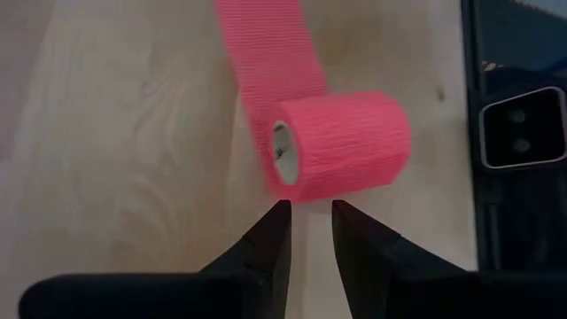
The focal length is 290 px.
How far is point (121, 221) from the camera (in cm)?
12.3
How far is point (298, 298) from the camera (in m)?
0.142
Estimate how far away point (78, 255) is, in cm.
11.6
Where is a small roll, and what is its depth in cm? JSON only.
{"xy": [339, 136], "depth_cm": 11.3}
